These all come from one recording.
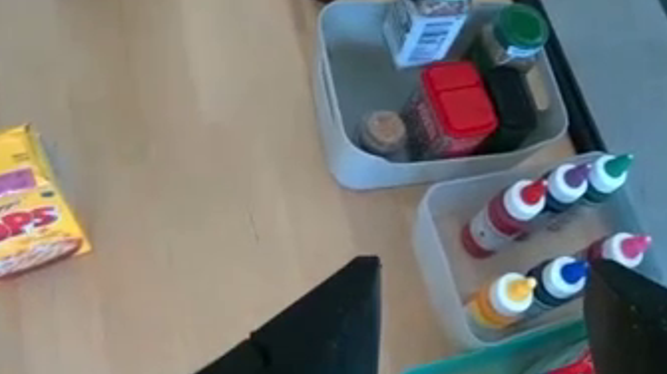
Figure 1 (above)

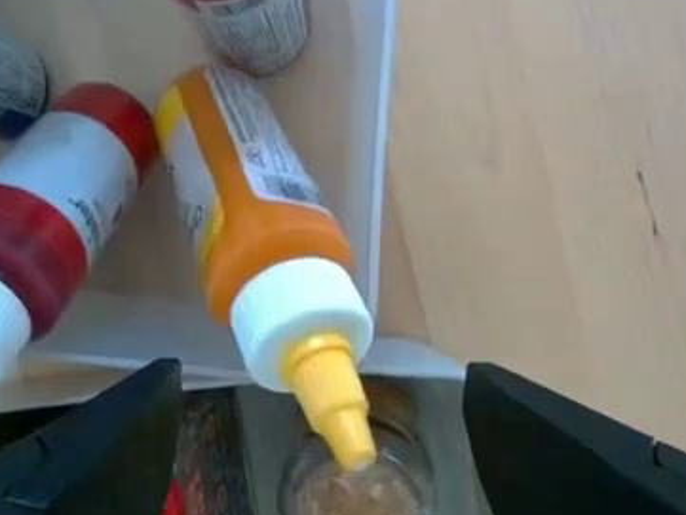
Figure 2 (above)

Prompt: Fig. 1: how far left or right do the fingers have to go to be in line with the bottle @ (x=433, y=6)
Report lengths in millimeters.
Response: 9 mm left

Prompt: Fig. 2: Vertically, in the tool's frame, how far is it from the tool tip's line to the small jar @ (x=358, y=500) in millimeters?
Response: 43 mm down

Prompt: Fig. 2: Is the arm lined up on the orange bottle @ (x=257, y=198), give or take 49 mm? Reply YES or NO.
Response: YES

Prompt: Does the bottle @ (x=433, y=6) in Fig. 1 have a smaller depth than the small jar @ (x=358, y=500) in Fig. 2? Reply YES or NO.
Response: NO

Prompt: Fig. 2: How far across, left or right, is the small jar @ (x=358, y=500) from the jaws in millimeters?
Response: 12 mm right

